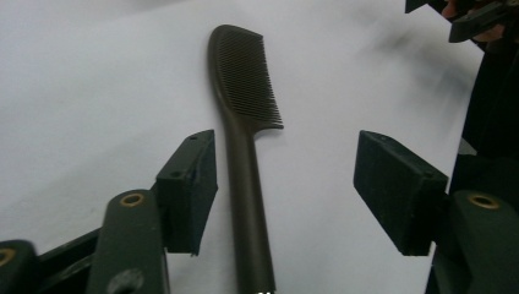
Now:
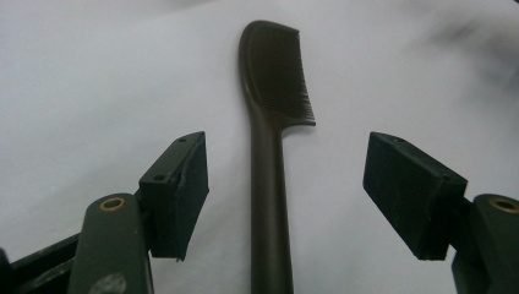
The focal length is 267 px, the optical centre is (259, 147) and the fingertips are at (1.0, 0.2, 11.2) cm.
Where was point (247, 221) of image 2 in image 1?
[227, 222]
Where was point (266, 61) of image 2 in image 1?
[234, 67]
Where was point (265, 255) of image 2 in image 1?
[248, 252]
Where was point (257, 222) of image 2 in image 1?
[238, 222]
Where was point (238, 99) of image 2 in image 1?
[210, 104]
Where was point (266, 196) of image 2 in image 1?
[245, 198]
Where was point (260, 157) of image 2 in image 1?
[236, 161]
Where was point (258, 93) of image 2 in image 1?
[229, 98]
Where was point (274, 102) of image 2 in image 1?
[245, 107]
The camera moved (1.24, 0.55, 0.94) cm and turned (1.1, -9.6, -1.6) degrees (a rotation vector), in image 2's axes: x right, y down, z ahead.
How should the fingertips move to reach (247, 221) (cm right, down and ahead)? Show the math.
Match in image 1: (227, 222)
Lens distortion: small
Corrected for the turn = (227, 222) rotated by (-1.1, 9.6, 1.6) degrees = (270, 227)
Shift in x = 270 - 247 = 23 px
Pixels from centre = 270 - 259 = 11 px
Depth = (focal length · move right - pixels from centre · move ahead) / shift = (267 · 1.24 - 11 · 0.94) / 23 = (331.08 - 10.34) / 23 = 320.74 / 23 = 13.9 cm
Right of the camera = (x - centre x) · depth / focal length = (247 - 259) · 13.9 / 267 = -0.6 cm
Down from the camera = (y - centre y) · depth / focal length = (221 - 147) · 13.9 / 267 = 3.9 cm
Offset = (right, down, depth) - fingertips = (-0.6, 3.9, 13.9) - (1.0, 0.2, 11.2) = (-1.6, 3.7, 2.7) cm
Is that point where the fingertips would close? no
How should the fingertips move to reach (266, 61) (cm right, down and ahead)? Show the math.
Match in image 1: (234, 67)
Lens distortion: small
Corrected for the turn = (234, 67) rotated by (-1.1, 9.6, 1.6) degrees = (281, 73)
Shift in x = 281 - 266 = 15 px
Pixels from centre = 281 - 259 = 22 px
Depth = (focal length · move right - pixels from centre · move ahead) / shift = (267 · 1.24 - 22 · 0.94) / 15 = (331.08 - 20.68) / 15 = 310.4 / 15 = 20.7 cm
Right of the camera = (x - centre x) · depth / focal length = (266 - 259) · 20.7 / 267 = 0.5 cm
Down from the camera = (y - centre y) · depth / focal length = (61 - 147) · 20.7 / 267 = -6.7 cm
Offset = (right, down, depth) - fingertips = (0.5, -6.7, 20.7) - (1.0, 0.2, 11.2) = (-0.5, -6.9, 9.5) cm
Is that point where the fingertips would close? no
